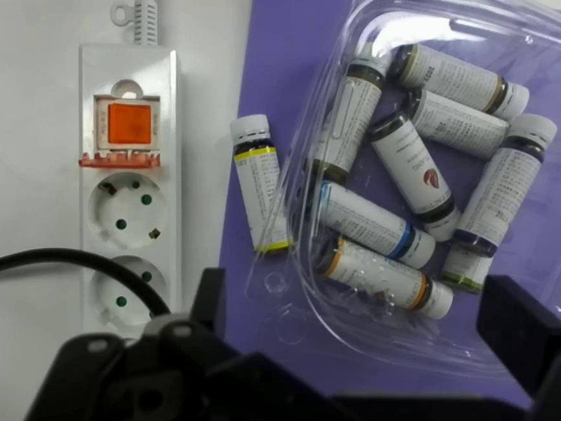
- Cutting the photo along a vertical line between the bottle at (512, 168) and the white power strip, which half, left or right, would the bottle at (512, 168) end up in?
A) right
B) left
- A
- If the frame were rotated by two half-turns, where would the white power strip sit relative to the bottle at (512, 168), right or left?
A) right
B) left
- B
